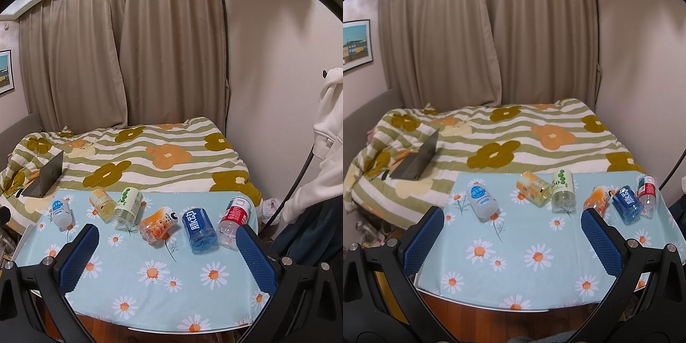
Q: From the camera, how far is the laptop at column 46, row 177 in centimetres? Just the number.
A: 76.4
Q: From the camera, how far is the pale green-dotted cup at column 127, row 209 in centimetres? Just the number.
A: 39.0
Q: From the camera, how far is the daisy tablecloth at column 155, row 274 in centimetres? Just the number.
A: 30.1
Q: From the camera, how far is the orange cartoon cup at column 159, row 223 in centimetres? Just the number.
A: 35.7
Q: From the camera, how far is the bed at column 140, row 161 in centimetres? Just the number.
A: 94.8
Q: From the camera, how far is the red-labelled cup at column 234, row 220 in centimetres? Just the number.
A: 34.4
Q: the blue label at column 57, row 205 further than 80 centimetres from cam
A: no
